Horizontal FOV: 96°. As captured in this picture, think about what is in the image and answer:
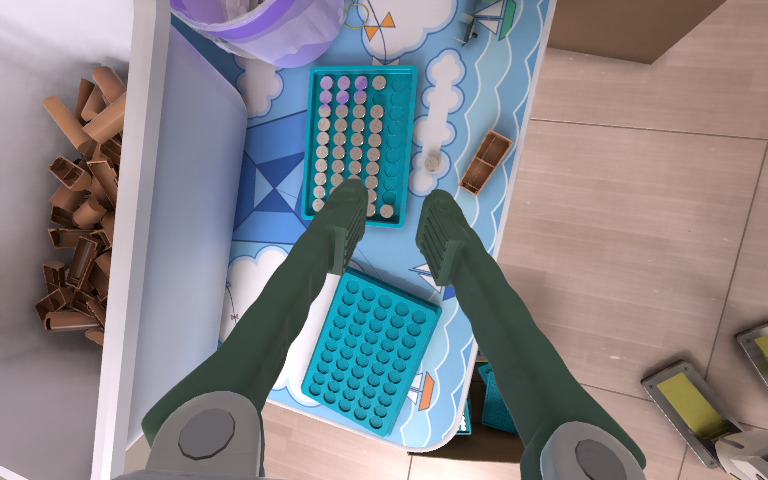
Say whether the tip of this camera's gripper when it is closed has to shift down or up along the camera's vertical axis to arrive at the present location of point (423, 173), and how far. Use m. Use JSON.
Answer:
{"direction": "up", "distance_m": 0.043}

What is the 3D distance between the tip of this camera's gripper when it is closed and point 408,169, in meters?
0.123

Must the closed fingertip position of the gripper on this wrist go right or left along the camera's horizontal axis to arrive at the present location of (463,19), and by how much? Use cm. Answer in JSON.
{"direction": "right", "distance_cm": 5.8}

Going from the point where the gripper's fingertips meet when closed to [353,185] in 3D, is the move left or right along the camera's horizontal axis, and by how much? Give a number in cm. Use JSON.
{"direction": "left", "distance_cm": 1.8}

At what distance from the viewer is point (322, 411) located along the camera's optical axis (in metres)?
0.335

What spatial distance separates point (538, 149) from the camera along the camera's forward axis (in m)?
0.820

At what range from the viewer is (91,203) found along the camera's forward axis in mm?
326

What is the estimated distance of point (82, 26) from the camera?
0.884ft

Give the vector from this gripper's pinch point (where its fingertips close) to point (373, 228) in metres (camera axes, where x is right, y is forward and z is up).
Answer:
(-0.014, 0.133, -0.003)

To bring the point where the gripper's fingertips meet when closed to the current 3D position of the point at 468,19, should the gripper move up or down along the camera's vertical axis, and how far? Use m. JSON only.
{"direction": "up", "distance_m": 0.158}

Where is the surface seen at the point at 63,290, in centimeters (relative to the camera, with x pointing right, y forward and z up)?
(-32.0, 34.8, -5.0)

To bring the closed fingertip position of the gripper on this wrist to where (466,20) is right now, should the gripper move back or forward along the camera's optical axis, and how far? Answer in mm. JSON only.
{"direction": "forward", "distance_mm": 95}

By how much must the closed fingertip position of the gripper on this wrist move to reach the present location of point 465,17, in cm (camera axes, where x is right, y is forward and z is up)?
(5.9, 9.3, 15.9)

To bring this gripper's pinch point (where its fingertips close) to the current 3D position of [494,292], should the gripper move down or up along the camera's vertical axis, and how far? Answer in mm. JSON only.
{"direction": "down", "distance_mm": 30}

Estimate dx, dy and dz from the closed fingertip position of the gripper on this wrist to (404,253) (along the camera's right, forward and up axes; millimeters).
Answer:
(13, 128, -25)

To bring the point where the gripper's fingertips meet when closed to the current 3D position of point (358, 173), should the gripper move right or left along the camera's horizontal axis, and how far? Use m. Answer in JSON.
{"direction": "left", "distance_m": 0.027}

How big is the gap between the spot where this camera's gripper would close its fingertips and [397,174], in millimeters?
128
